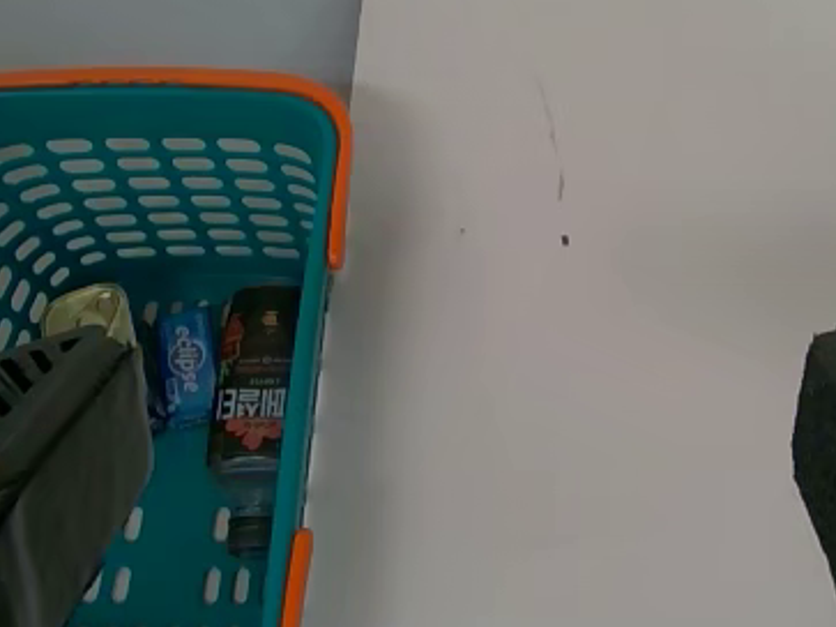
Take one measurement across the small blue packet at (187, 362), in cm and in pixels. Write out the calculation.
True span ~ 7.8 cm
Endpoints: (184, 313), (191, 425)
Span in the image = sqrt((191 - 184)**2 + (425 - 313)**2) = 112 px
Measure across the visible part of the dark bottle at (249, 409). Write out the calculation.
True span ~ 16.3 cm
Endpoints: (233, 551), (263, 286)
Span in the image = sqrt((263 - 233)**2 + (551 - 286)**2) = 267 px
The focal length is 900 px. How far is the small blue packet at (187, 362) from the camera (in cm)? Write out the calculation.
Distance = focal length * true span / span in the image = 900 * 7.8 / 112 = 62.7 cm
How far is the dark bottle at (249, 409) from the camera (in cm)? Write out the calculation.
Distance = focal length * true span / span in the image = 900 * 16.3 / 267 = 54.9 cm
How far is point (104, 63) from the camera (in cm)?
69.4
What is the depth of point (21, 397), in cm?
9.5
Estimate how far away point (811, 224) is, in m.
0.512
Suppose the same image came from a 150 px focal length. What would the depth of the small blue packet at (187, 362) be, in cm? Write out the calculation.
Distance = focal length * true span / span in the image = 150 * 7.8 / 112 = 10.4 cm
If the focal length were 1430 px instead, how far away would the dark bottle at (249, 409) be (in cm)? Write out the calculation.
Distance = focal length * true span / span in the image = 1430 * 16.3 / 267 = 87.3 cm
